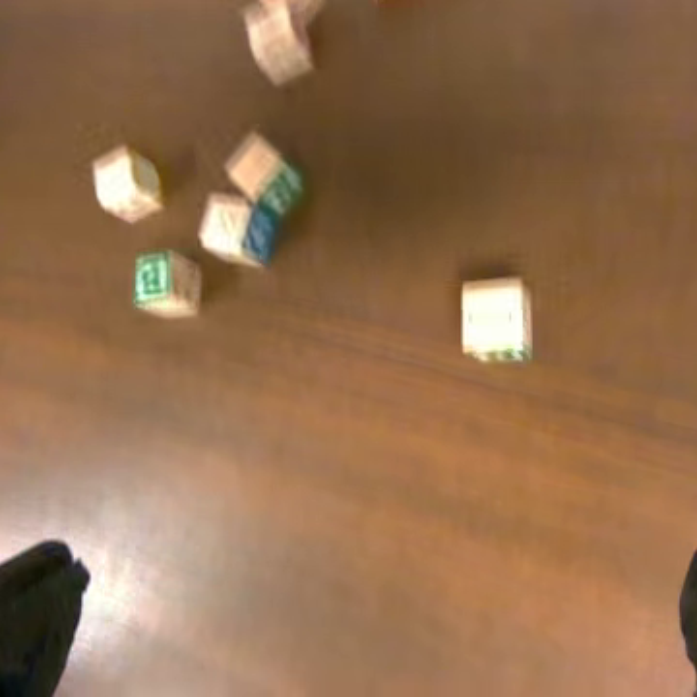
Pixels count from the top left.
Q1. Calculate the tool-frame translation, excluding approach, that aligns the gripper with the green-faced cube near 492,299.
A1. Right by 55 mm, down by 36 mm.

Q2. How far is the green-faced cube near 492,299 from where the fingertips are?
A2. 229 mm.

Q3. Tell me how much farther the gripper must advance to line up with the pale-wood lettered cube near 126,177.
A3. 361 mm.

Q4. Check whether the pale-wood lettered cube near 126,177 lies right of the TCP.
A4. No.

